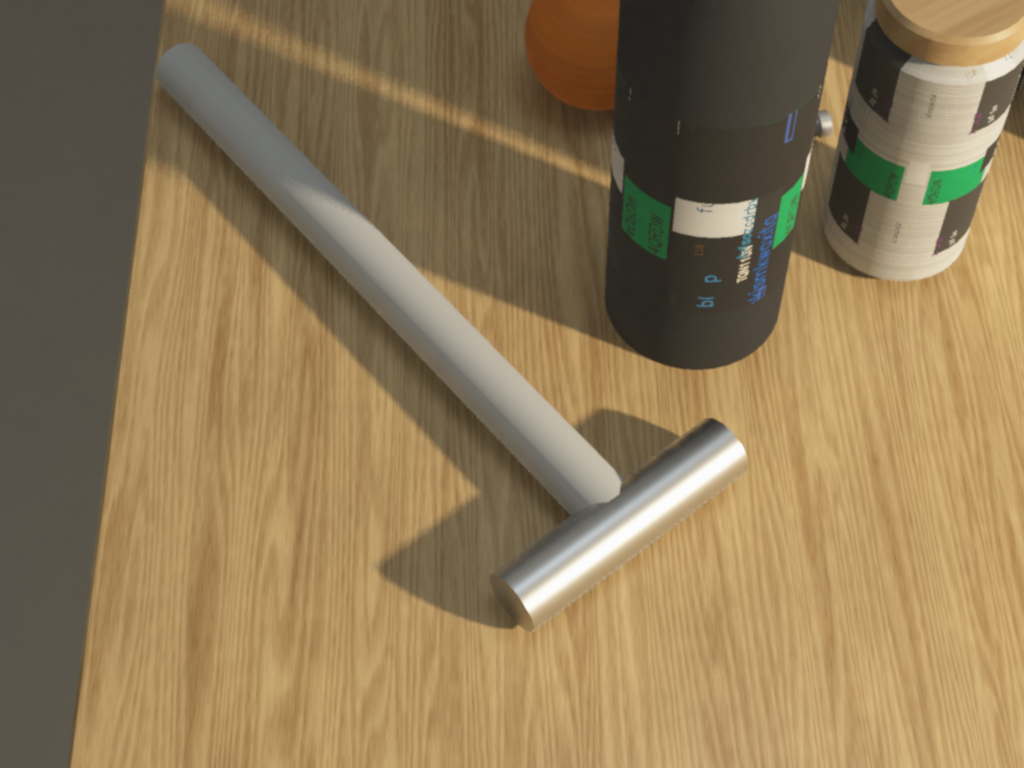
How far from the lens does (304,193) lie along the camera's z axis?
750 millimetres

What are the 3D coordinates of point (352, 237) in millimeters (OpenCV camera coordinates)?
(-68, -63, 736)

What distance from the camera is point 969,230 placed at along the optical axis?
0.77 metres

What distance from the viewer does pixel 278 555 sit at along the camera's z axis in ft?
2.23

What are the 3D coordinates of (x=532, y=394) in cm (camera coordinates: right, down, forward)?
(0.8, 0.4, 69.2)

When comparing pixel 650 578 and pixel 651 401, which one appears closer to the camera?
pixel 650 578

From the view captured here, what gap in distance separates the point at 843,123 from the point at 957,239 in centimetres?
7.4

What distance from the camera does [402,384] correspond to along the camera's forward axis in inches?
28.50

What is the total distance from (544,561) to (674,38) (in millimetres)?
201

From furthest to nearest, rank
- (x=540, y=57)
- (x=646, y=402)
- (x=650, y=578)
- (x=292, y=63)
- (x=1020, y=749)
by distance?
(x=292, y=63), (x=540, y=57), (x=646, y=402), (x=650, y=578), (x=1020, y=749)

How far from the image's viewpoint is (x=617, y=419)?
713mm

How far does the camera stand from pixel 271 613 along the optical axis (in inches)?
26.22

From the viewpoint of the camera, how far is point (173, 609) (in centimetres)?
66.8

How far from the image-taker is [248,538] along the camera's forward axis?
684mm

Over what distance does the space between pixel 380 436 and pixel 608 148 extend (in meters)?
0.18

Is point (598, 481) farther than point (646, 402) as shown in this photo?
No

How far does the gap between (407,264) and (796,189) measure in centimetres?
17.3
